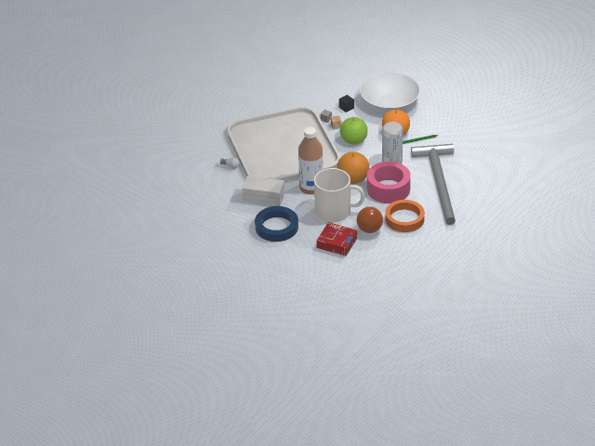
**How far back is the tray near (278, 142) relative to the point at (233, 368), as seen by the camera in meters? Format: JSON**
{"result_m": 0.62}

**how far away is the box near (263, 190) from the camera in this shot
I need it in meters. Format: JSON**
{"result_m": 4.12}

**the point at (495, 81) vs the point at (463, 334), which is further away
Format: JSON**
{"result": "point at (495, 81)"}

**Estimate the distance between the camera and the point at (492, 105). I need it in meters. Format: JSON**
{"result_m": 4.44}

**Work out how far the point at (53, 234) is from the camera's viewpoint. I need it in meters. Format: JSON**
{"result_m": 4.09}

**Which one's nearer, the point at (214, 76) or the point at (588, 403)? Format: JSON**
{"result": "point at (588, 403)"}

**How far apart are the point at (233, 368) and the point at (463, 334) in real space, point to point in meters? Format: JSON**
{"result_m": 0.54}

